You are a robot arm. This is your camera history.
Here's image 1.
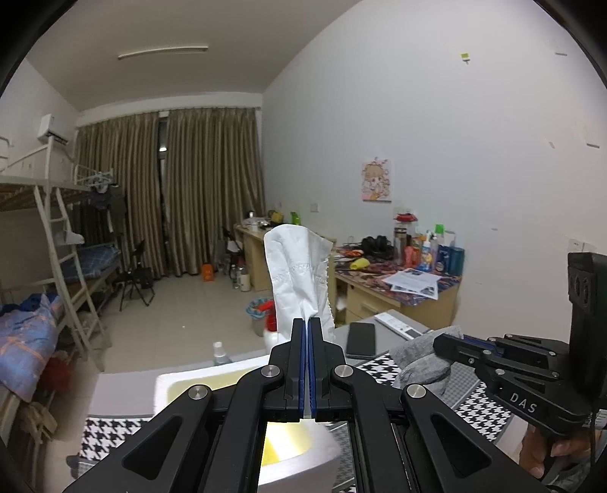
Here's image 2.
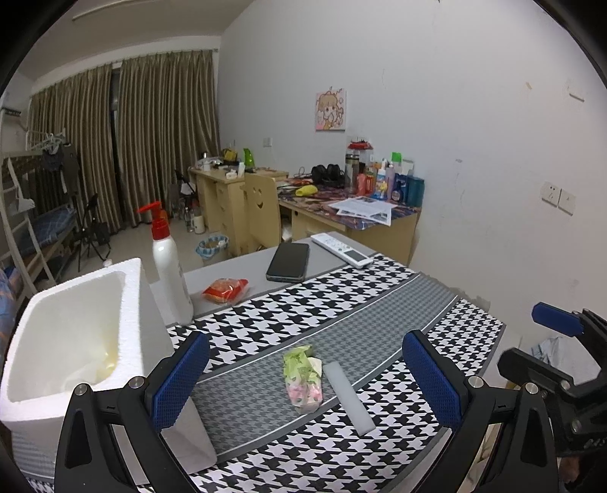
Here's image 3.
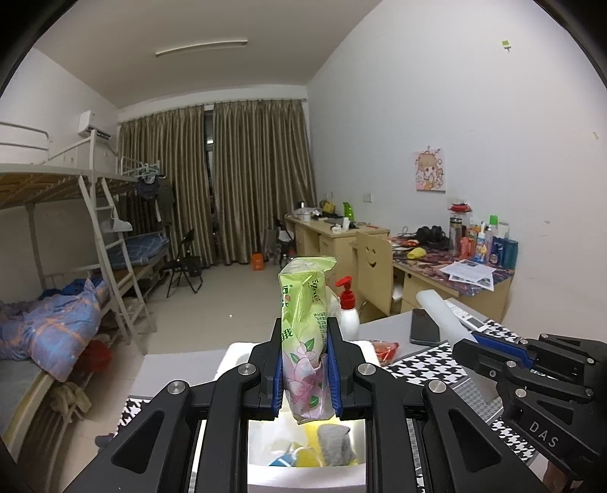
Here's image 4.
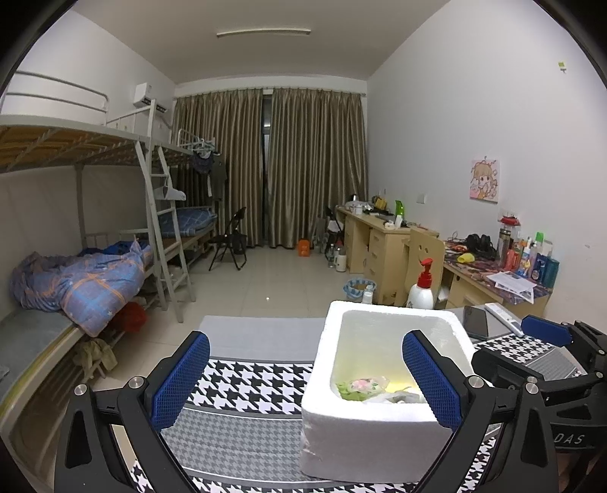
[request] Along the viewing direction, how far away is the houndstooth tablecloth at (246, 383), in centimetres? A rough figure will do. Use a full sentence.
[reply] The camera sees the houndstooth tablecloth at (246, 383) at a depth of 34 centimeters.
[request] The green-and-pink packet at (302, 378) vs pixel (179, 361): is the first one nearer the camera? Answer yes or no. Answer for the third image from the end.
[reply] No.
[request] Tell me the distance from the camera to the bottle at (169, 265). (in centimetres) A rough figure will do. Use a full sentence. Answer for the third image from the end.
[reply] Looking through the camera, the bottle at (169, 265) is about 28 centimeters away.
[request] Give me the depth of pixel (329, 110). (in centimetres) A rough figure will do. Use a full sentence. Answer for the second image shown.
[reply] Seen from the camera, pixel (329, 110) lies at a depth of 128 centimeters.
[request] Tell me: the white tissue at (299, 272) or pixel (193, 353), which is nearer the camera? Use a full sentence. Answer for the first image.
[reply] Measured from the camera, the closer of the white tissue at (299, 272) and pixel (193, 353) is the white tissue at (299, 272).
